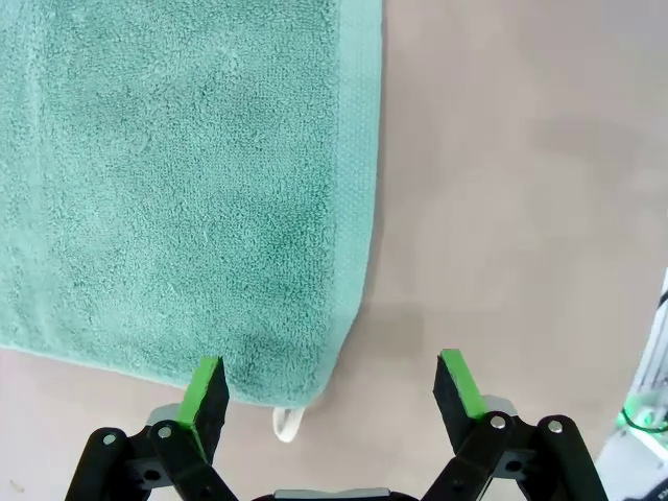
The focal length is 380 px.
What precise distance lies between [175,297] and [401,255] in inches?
4.15

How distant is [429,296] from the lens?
16.9 cm

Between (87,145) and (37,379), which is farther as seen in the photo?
(37,379)

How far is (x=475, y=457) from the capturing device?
0.261ft

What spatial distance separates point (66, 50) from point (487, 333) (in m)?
0.256

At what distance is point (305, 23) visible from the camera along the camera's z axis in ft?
0.452

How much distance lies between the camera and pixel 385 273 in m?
0.166

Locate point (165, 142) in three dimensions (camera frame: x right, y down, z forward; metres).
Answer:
(-0.073, -0.050, 0.150)

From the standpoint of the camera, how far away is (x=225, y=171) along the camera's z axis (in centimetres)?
15.4

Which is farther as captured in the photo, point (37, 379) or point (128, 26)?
point (37, 379)

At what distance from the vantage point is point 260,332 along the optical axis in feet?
0.556

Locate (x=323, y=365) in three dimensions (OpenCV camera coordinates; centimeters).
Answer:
(-0.5, 5.1, 17.2)

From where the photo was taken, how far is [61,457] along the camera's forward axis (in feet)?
0.653

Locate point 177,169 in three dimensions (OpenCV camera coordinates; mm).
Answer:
(-67, -38, 153)

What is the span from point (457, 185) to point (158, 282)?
14.3 cm

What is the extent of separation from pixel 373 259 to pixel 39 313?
18.9 cm

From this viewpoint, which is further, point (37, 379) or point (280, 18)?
point (37, 379)

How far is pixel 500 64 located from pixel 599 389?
19.8cm

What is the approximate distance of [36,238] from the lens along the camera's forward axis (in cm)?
15.9

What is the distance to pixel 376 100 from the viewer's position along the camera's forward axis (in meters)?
0.148

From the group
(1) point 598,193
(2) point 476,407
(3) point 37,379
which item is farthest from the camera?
(3) point 37,379

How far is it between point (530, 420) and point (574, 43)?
20.8 cm

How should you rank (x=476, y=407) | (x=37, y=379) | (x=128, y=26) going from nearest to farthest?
(x=476, y=407), (x=128, y=26), (x=37, y=379)
